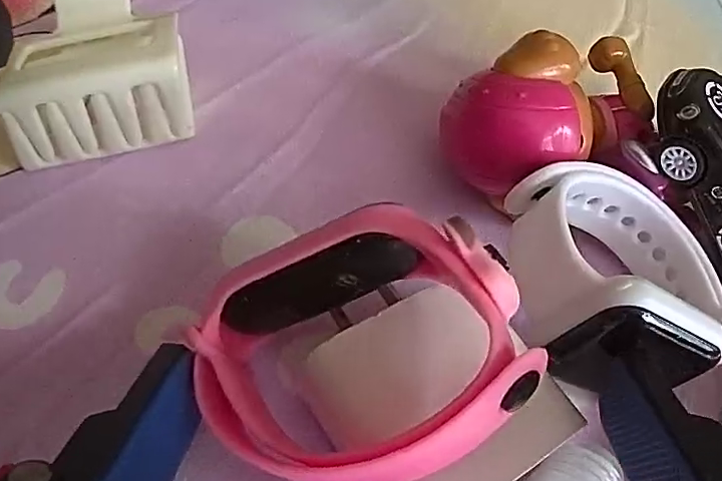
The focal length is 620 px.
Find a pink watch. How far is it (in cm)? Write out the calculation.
Location: (381, 245)
Edges: (302, 234), (422, 478)
Size in pixels = sqrt((422 - 302)^2 + (478 - 234)^2) = 272 px
Physical size: about 4.7 cm
Depth = focal length * physical size / size in pixels = 620 * 4.7 / 272 = 10.7 cm
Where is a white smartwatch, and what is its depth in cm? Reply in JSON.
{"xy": [565, 272], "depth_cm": 11.8}
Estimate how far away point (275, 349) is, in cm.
13.1
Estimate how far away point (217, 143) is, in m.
0.161
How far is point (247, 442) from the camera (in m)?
0.098
